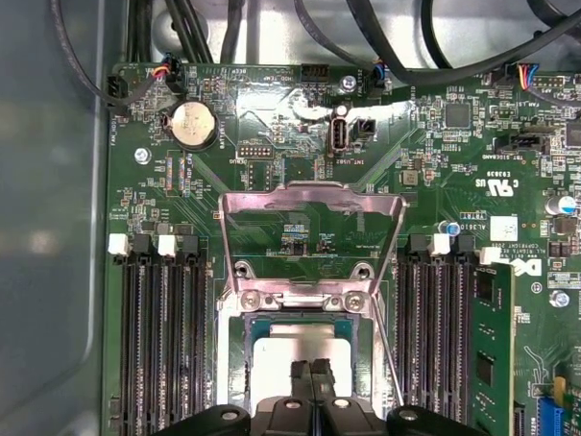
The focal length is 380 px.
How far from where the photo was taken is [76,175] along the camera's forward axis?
0.155 m

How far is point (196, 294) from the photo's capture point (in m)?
0.173

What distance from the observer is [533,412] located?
0.177 meters

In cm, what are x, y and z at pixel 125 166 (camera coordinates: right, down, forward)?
(-7.7, -2.4, 17.6)

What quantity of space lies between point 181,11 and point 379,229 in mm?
144

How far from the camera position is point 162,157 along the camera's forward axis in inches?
6.95

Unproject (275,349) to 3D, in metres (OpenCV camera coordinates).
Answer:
(-0.007, 0.058, 0.167)

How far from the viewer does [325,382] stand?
0.125 meters

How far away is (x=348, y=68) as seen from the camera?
18.0cm

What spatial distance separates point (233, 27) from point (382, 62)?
0.082 meters

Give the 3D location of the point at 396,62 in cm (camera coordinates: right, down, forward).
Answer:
(4.2, -6.2, 15.3)

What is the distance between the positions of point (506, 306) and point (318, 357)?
0.079 m

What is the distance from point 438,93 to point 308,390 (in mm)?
144

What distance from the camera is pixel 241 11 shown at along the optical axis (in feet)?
0.638

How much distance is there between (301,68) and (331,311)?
113 mm

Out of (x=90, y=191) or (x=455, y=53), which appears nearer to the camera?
(x=90, y=191)

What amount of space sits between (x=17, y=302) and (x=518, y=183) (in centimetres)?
20.9

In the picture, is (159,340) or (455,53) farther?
(455,53)

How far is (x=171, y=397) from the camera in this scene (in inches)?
6.76

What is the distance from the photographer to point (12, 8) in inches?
4.63
